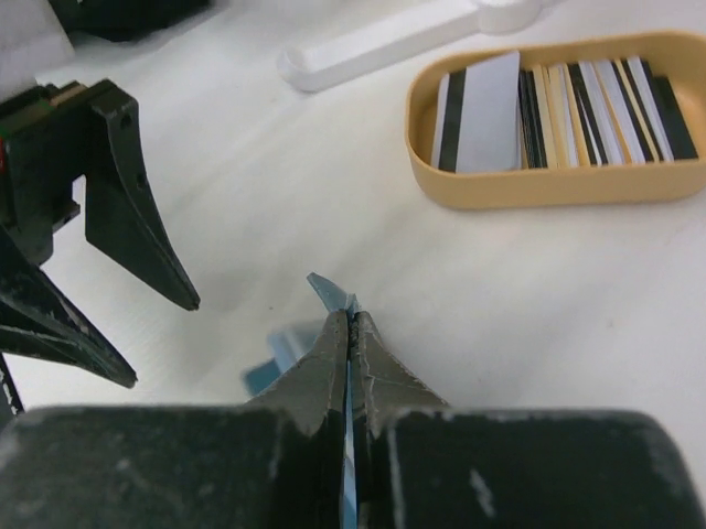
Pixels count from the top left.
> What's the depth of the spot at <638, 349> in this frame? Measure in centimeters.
25.3 cm or so.
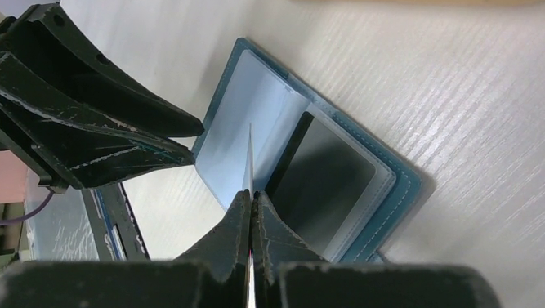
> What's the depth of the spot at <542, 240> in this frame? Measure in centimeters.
12.2 cm or so.
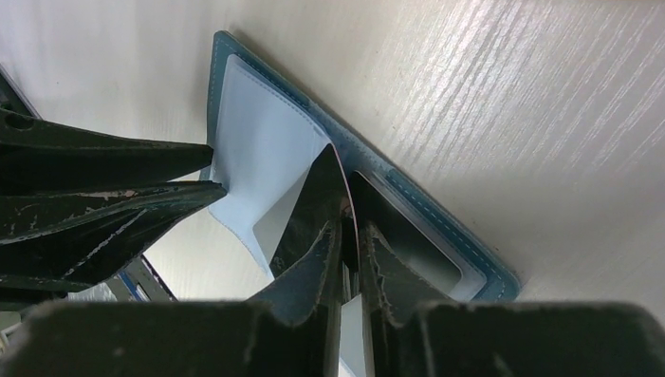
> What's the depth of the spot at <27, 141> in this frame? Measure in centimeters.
17.0 cm or so.
